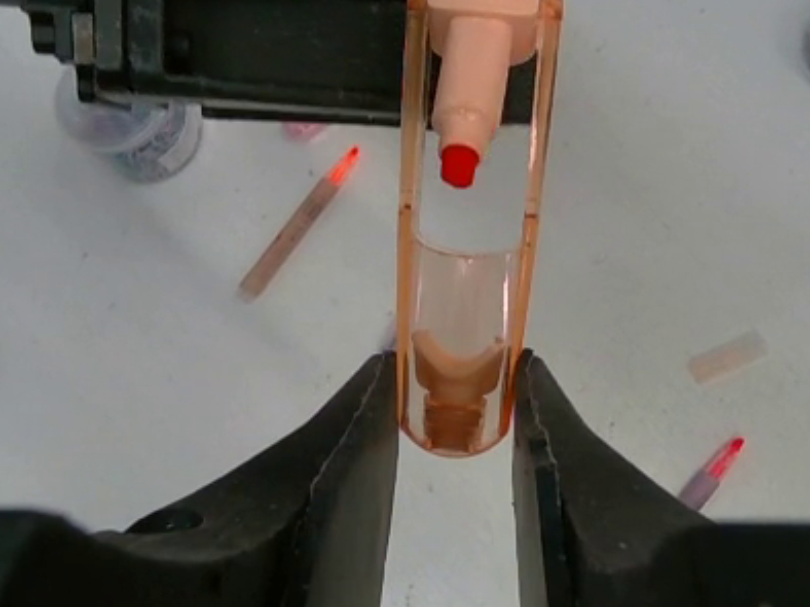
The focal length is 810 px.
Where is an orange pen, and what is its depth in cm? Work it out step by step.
Location: (319, 198)
Edge pixels: (244, 296), (357, 147)
Size in pixels = √((357 − 244)² + (296 − 147)²) = 187 px
Real size ≈ 10.4 cm
Distance from the camera = focal length × real size ÷ size in pixels = 810 × 10.4 ÷ 187 = 45.0 cm
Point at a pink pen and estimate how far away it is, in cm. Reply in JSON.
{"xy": [712, 472], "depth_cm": 40.9}
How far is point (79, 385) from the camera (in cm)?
43.5
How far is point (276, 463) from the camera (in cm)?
9.3
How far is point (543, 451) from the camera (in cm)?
9.8
